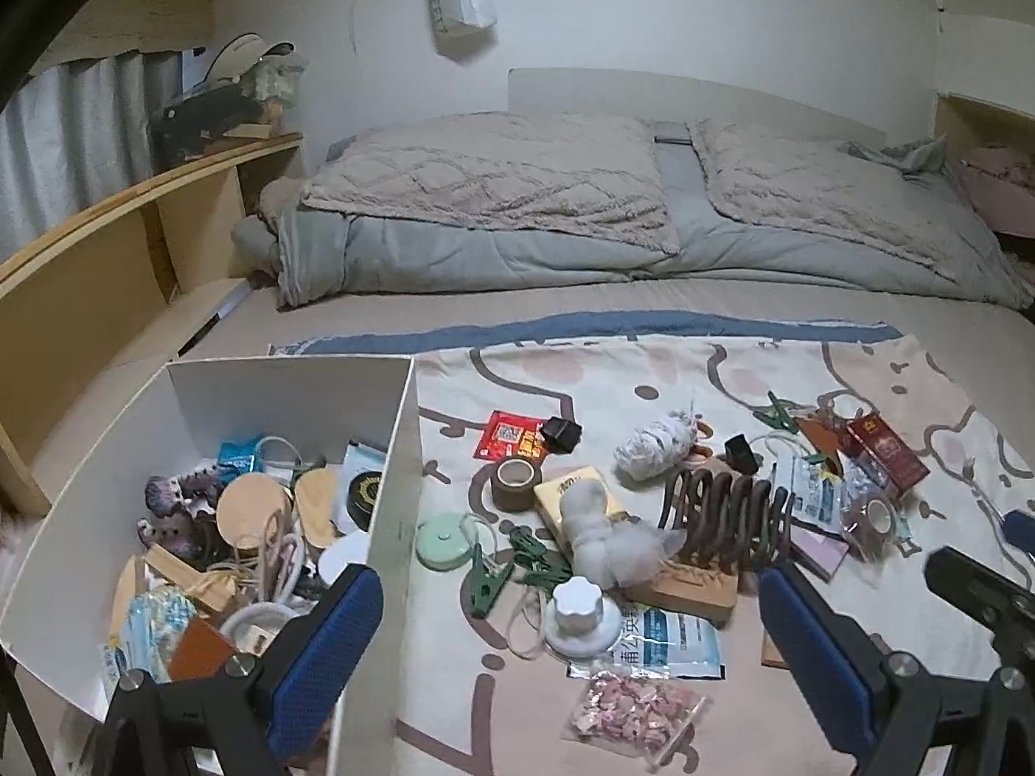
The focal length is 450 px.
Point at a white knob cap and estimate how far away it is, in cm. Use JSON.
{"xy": [577, 598], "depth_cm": 25.2}
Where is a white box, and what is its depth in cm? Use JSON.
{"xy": [319, 402], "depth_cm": 34.6}
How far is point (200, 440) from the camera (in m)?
0.346
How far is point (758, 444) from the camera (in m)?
0.412
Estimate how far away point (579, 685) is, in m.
0.243
